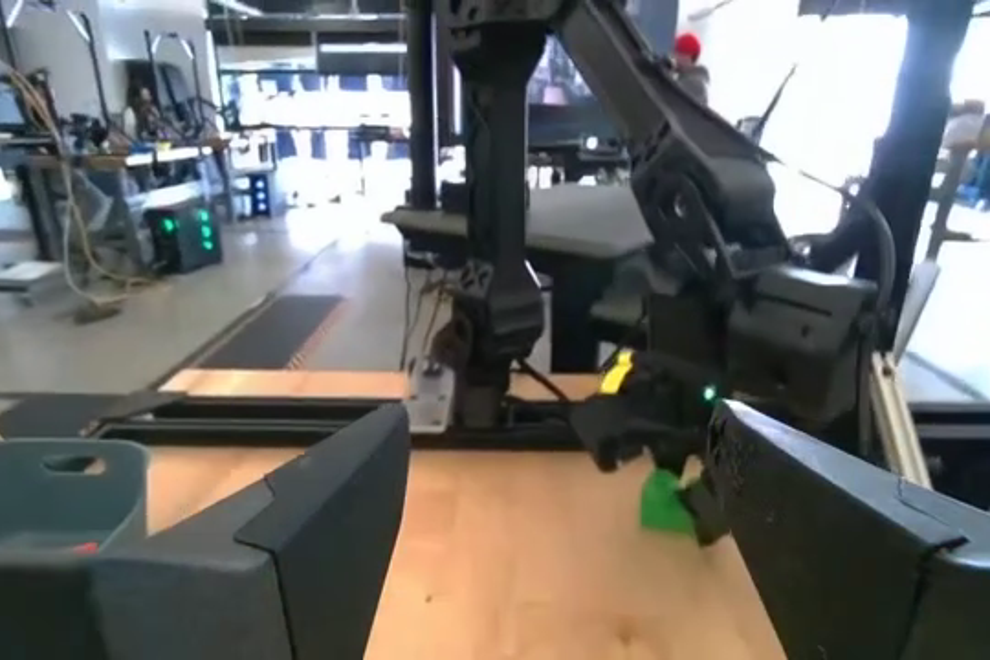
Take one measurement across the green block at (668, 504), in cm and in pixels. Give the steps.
Real size ≈ 4.6 cm
Opposite edges: (665, 530), (673, 476)
Size in pixels = √((673 − 665)² + (530 − 476)²) = 55 px
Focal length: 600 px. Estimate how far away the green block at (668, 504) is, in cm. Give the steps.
Depth = focal length × real size ÷ size in pixels = 600 × 4.6 ÷ 55 = 50.2 cm
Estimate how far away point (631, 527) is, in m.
0.478
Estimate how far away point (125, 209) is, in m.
3.884
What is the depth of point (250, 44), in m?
4.741
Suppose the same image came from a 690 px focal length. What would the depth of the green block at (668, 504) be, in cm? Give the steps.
Depth = focal length × real size ÷ size in pixels = 690 × 4.6 ÷ 55 = 57.7 cm
